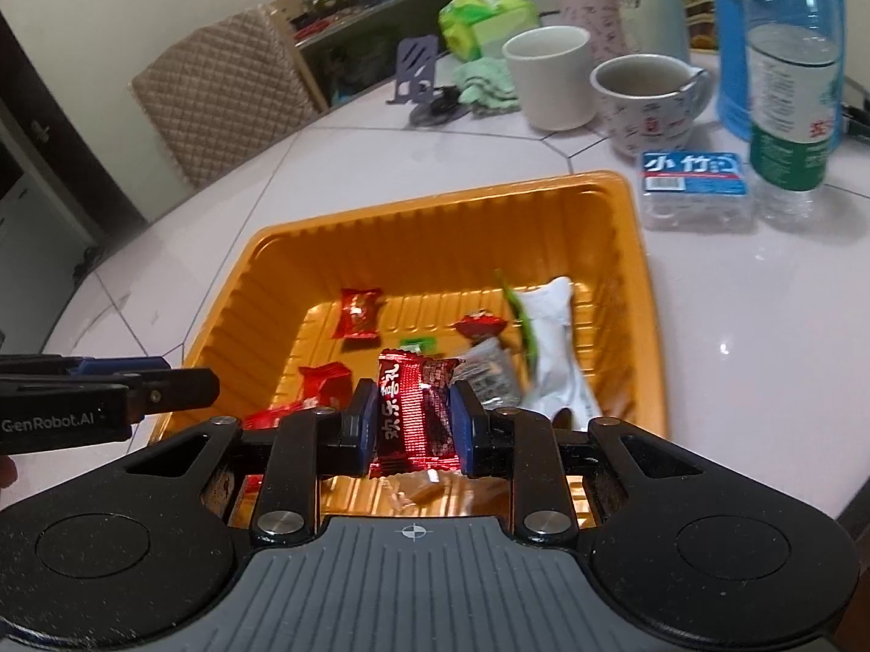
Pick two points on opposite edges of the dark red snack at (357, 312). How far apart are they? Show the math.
Physical size: about 3.6 cm
Opposite edges: (355, 338), (359, 289)
Size in pixels = sqrt((359 - 355)^2 + (338 - 289)^2) = 49 px
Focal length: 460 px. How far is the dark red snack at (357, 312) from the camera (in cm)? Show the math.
Depth = focal length * physical size / size in pixels = 460 * 3.6 / 49 = 33.8 cm
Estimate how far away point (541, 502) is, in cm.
6.2
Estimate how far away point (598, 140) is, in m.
0.384
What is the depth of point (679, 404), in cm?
21.1
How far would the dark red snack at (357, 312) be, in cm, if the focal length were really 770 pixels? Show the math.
Depth = focal length * physical size / size in pixels = 770 * 3.6 / 49 = 56.6 cm
